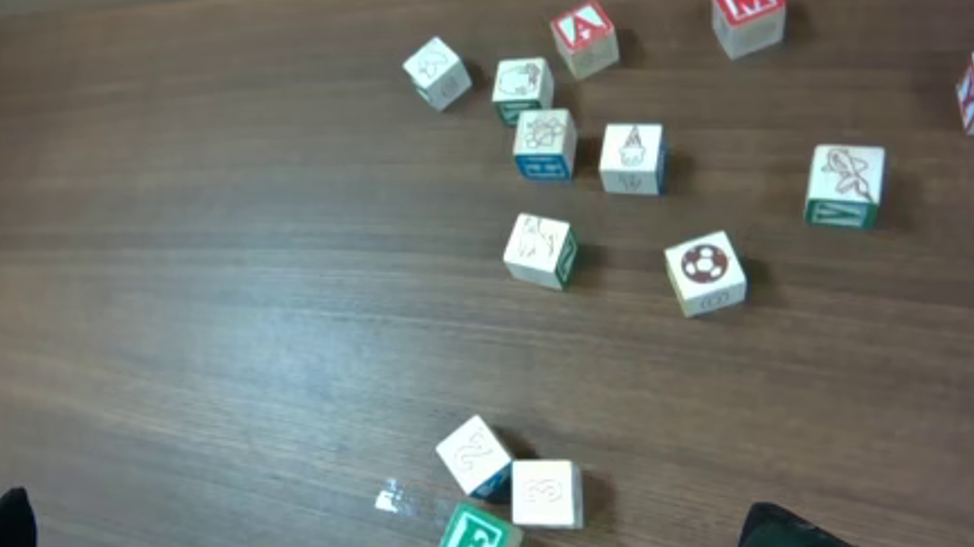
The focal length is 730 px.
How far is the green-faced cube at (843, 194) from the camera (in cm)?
35.6
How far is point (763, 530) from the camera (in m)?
0.089
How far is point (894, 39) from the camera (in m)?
0.397
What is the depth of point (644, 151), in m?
0.399
